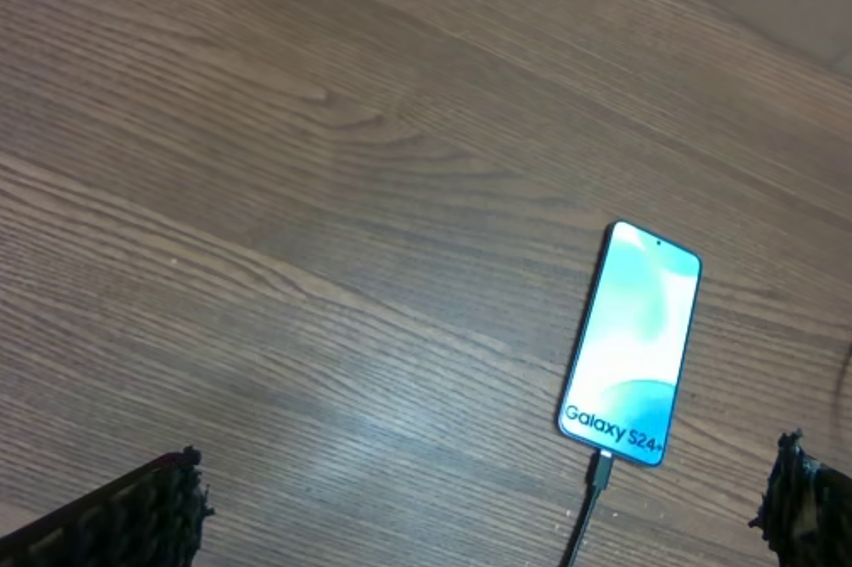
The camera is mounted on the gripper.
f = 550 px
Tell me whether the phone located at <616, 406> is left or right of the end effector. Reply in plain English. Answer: Hmm, right.
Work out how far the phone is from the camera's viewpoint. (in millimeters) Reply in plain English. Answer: 352 millimetres from the camera.
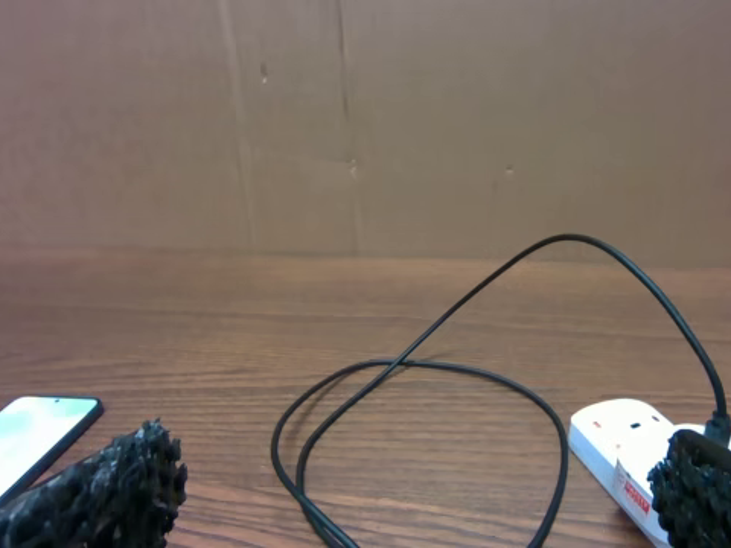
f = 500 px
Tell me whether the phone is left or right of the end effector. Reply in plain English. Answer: Hmm, left.
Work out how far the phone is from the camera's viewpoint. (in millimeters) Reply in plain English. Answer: 340 millimetres from the camera.
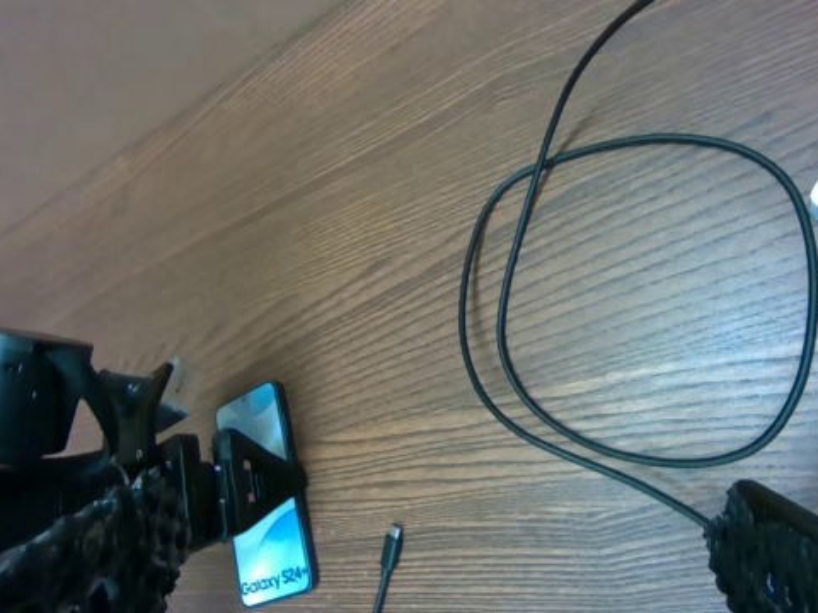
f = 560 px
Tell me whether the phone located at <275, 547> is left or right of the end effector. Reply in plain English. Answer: Hmm, left.
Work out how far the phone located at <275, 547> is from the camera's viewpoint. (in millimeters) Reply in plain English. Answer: 401 millimetres from the camera.
